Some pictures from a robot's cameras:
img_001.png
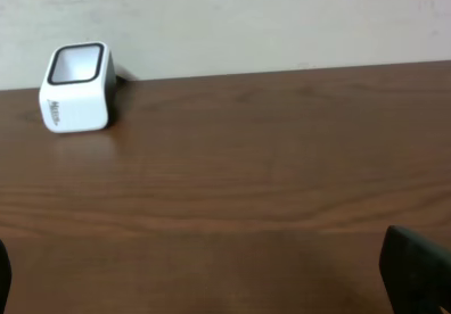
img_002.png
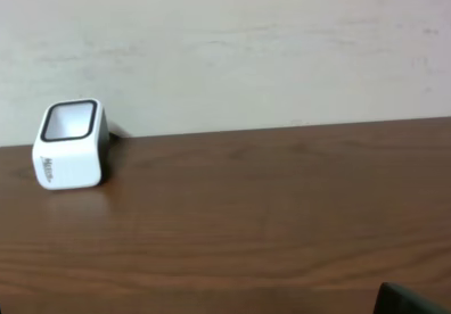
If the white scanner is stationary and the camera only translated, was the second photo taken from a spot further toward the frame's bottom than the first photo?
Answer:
no
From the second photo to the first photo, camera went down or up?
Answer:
down
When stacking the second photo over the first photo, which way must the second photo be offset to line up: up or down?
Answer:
up
